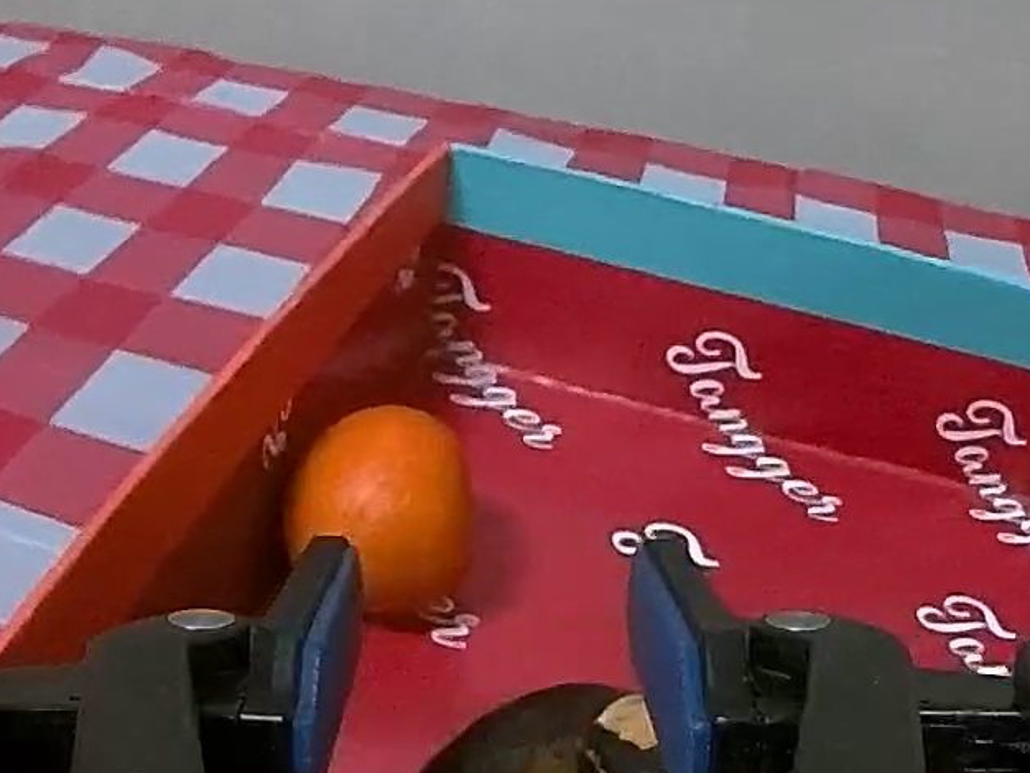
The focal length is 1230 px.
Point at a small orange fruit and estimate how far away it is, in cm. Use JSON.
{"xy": [384, 482], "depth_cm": 21.1}
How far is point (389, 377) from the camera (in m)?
0.271
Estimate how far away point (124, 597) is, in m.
0.167
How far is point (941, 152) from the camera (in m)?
0.476
